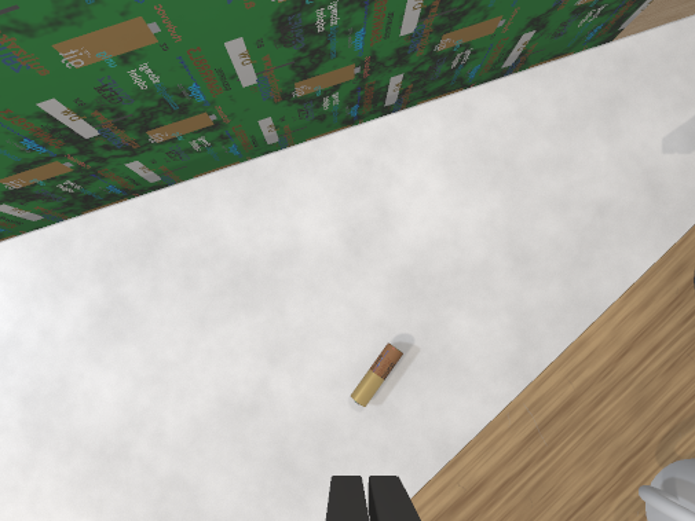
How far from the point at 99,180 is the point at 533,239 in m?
0.62

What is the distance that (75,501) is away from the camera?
35.5cm

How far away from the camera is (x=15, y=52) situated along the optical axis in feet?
1.36

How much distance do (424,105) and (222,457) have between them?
0.32 metres

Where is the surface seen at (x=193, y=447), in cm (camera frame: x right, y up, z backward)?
(-11.9, -14.5, -36.1)

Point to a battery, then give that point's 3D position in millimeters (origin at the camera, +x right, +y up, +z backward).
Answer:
(376, 375), at (21, -86, -355)

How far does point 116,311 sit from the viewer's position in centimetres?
37.1

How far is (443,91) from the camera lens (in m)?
0.83

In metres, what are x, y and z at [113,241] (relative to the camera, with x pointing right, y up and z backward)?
(-0.186, 0.015, -0.377)

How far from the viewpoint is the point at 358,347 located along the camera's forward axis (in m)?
0.37

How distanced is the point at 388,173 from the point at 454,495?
25.3 cm

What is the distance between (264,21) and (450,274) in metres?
0.32

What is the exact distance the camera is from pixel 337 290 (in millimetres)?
376

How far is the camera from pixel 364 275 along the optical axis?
0.38 meters

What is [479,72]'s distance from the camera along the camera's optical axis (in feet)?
2.64
